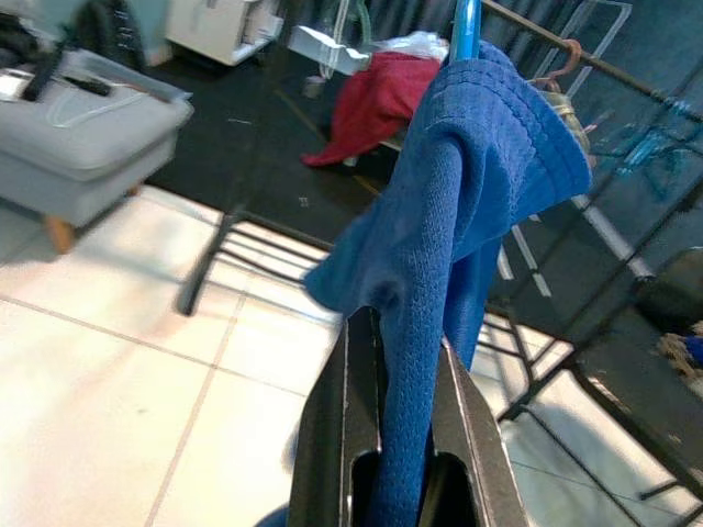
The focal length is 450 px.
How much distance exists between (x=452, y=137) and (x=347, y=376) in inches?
2.09

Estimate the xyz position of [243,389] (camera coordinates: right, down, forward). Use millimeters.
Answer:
(-242, 281, 960)

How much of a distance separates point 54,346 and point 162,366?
19.5 centimetres

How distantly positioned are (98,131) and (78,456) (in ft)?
1.968

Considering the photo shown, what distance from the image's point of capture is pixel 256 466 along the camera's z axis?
84.9 cm

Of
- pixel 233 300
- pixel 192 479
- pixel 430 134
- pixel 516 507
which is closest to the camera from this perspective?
pixel 516 507

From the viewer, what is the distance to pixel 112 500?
721 mm

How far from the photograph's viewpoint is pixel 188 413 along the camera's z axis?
2.839 feet

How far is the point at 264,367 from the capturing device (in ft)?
3.357

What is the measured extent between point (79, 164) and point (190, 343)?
0.425 m

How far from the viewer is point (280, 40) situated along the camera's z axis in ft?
3.382

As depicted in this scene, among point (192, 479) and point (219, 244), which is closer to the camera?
point (192, 479)

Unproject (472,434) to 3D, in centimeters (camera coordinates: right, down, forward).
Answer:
(1.8, 2.6, 6.7)

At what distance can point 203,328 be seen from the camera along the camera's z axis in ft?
3.346

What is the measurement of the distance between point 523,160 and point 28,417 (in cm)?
91.8

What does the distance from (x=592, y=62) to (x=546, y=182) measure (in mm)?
839

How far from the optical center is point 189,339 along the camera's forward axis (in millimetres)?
982

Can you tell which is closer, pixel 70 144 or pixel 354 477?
pixel 354 477

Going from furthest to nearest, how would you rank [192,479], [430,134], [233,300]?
1. [233,300]
2. [192,479]
3. [430,134]

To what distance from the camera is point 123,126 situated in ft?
3.035

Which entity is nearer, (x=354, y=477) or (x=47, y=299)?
(x=354, y=477)

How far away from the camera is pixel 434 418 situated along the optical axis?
0.225 feet

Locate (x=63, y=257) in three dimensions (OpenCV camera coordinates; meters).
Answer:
(-0.647, -0.003, 0.983)
